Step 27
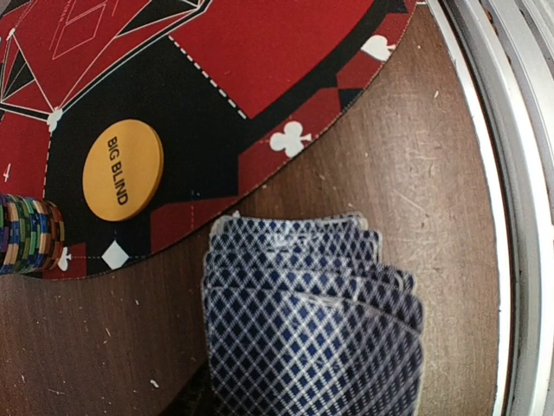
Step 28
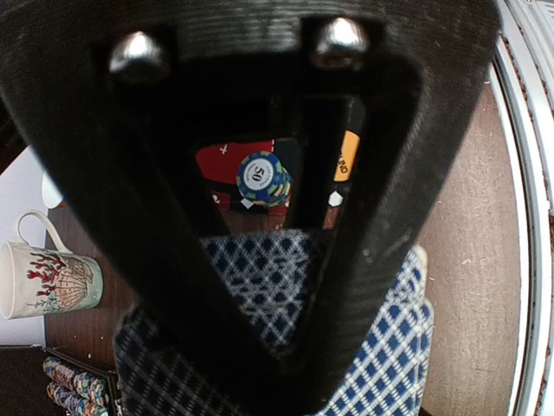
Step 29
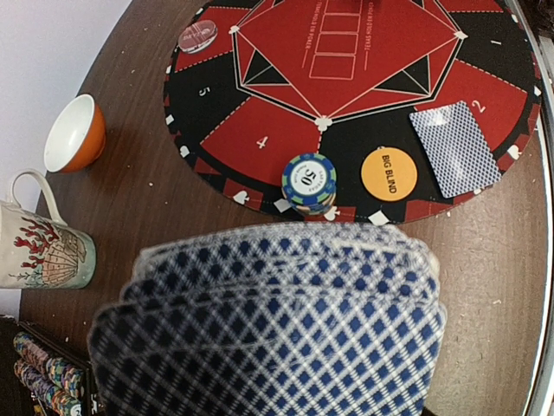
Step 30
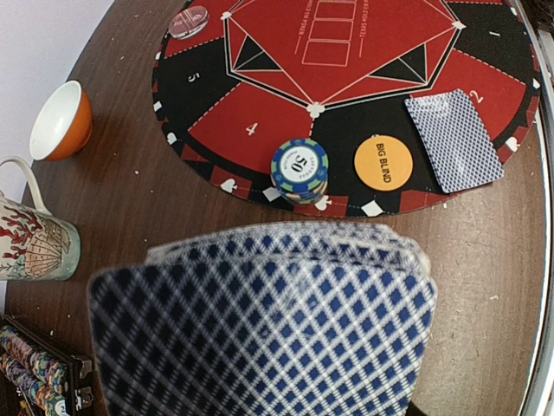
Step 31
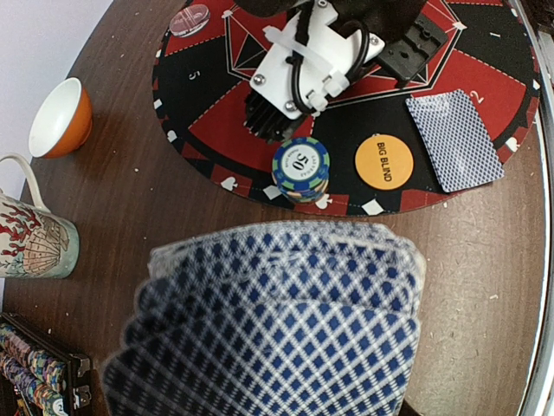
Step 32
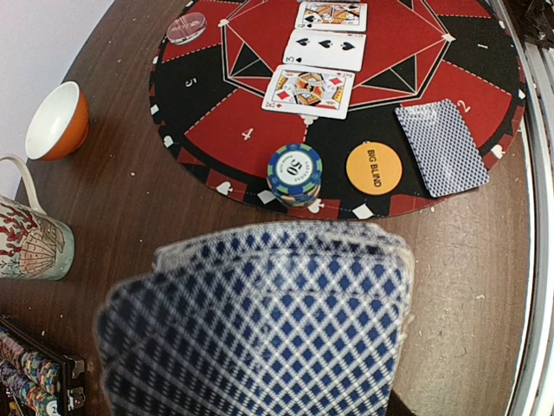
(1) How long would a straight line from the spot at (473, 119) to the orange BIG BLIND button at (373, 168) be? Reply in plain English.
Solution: Roughly 0.123 m in a straight line.
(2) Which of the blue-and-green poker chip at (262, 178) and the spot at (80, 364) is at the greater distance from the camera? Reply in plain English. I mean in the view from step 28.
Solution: Looks like the spot at (80, 364).
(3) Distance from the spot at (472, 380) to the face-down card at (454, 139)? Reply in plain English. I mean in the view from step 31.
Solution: 0.200 m or so.
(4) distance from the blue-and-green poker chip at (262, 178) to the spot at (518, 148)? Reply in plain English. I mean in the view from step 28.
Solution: The distance is about 0.244 m.
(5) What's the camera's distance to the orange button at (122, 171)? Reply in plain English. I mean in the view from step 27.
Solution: The camera is 0.117 m from the orange button at (122, 171).
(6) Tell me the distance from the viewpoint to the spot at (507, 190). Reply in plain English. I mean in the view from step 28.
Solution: Close to 0.202 m.
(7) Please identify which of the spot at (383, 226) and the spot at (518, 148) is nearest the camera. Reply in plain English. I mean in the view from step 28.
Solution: The spot at (383, 226), by the look of it.
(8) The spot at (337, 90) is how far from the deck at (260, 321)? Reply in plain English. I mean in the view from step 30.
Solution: It comes to 0.251 m.
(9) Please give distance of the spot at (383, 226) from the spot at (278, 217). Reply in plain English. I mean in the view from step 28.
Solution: Looks like 0.231 m.
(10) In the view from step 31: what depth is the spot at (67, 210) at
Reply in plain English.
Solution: It's roughly 0.307 m from the lens.
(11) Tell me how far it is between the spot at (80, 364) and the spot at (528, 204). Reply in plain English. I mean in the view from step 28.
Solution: Approximately 0.571 m.
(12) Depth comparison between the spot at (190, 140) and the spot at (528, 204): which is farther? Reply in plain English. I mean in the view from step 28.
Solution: The spot at (528, 204), by depth.
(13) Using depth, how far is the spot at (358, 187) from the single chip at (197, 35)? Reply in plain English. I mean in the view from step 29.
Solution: Somewhere around 0.312 m.
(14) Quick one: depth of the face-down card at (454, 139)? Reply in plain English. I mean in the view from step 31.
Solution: The depth is 0.211 m.
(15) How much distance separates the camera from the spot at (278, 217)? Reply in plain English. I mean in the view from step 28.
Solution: 0.268 m from the camera.
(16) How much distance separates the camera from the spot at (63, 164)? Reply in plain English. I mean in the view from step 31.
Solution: 0.331 m.
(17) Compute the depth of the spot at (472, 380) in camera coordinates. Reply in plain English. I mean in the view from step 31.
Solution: The depth is 0.175 m.
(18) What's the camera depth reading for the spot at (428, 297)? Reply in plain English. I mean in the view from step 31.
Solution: 0.199 m from the camera.
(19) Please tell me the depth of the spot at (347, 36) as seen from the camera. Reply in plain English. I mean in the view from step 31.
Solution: It's about 0.147 m away.
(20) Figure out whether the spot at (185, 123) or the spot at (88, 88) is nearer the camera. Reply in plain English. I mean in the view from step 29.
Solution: The spot at (185, 123), by the look of it.
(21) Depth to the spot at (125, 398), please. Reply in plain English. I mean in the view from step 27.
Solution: Depth: 0.113 m.
